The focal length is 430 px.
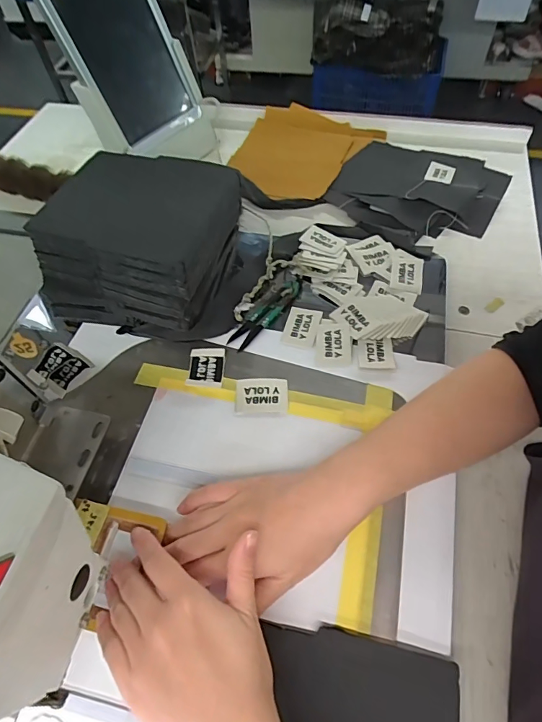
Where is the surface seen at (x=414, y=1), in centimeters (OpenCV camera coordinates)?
(68.0, -170.3, 202.1)

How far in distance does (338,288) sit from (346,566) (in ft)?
0.910

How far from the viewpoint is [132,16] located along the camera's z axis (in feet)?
1.695

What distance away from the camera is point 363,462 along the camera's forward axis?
0.317 m

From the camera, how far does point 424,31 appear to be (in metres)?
1.826

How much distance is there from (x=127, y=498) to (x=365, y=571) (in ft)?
0.658

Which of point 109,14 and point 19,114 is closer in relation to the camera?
point 109,14

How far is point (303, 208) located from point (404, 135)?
0.798 feet

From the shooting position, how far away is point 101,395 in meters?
0.414

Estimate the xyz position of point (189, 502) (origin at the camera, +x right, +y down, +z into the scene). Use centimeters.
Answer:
(-6.3, 11.0, 33.2)

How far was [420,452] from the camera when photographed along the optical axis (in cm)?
31.4

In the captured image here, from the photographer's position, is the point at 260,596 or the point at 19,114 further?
the point at 19,114

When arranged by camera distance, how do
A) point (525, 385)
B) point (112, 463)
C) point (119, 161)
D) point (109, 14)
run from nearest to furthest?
1. point (525, 385)
2. point (112, 463)
3. point (119, 161)
4. point (109, 14)

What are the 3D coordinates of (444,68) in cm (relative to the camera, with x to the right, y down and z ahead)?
(94.9, -160.0, 233.9)

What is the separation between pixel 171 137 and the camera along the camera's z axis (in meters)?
0.584

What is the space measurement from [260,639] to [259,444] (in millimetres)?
156

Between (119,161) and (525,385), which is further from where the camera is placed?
(119,161)

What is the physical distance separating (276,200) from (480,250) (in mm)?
267

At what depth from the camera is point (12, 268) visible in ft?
1.696

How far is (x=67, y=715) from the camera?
28.3 centimetres

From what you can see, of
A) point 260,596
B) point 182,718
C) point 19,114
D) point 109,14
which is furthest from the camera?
point 19,114

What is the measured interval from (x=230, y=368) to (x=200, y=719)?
0.267 meters

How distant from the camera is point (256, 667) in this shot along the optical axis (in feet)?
0.804
